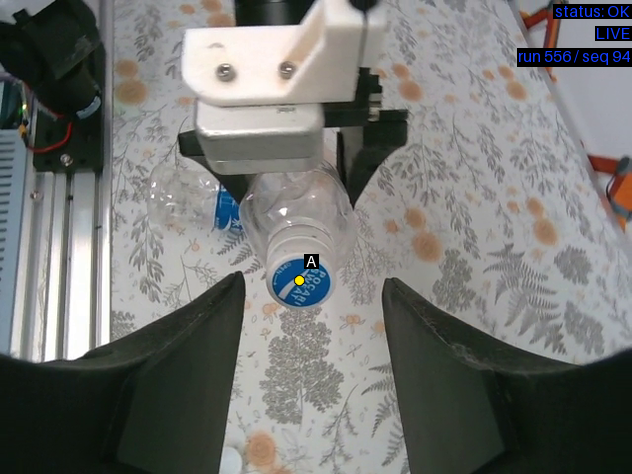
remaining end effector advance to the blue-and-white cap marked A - 8 millimeters.
